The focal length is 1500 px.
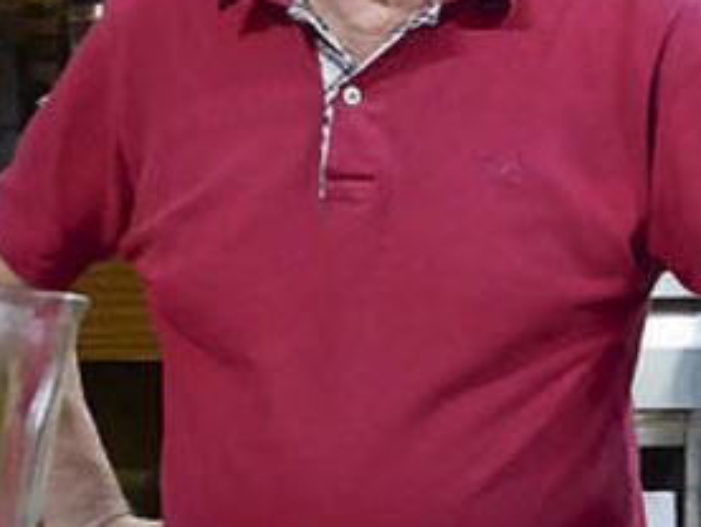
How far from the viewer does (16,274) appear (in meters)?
1.58

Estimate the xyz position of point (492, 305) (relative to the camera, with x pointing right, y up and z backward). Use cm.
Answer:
(13, -4, -134)

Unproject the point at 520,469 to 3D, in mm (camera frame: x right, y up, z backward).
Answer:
(150, -181, -1329)

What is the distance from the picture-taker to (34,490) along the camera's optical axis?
550 mm

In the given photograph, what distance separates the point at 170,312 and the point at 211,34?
0.91ft

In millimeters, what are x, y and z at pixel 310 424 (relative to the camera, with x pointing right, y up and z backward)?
(-35, -139, -1317)

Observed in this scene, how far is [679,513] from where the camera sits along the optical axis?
2.80 metres

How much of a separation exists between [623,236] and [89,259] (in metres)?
0.57

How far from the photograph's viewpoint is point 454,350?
52.3 inches

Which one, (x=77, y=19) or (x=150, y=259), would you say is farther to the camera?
(x=77, y=19)

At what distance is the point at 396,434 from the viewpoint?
1.31 m

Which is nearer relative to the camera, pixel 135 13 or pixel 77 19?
pixel 135 13

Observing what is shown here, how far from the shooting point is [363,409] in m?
1.32

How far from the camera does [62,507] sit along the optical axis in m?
1.45

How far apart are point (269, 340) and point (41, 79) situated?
198cm

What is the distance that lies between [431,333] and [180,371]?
0.83 ft

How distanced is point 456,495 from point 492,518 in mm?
38

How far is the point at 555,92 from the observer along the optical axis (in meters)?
1.39

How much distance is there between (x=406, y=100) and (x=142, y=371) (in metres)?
2.15

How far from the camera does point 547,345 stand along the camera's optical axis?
136 centimetres
